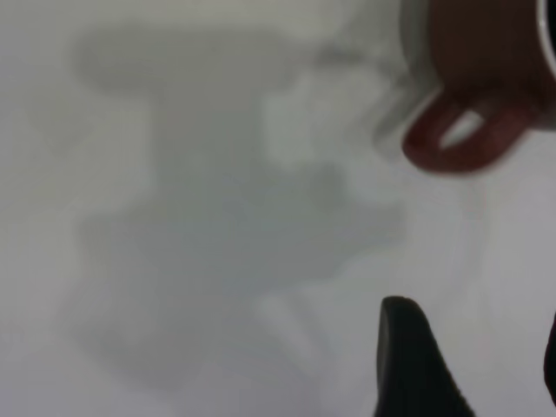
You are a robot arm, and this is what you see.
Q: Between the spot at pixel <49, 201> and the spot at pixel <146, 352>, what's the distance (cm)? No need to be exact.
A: 9 centimetres
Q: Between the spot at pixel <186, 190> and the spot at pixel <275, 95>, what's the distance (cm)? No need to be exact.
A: 6 centimetres
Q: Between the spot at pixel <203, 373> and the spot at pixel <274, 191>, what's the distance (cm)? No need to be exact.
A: 11 centimetres
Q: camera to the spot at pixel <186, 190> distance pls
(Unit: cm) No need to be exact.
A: 26 centimetres
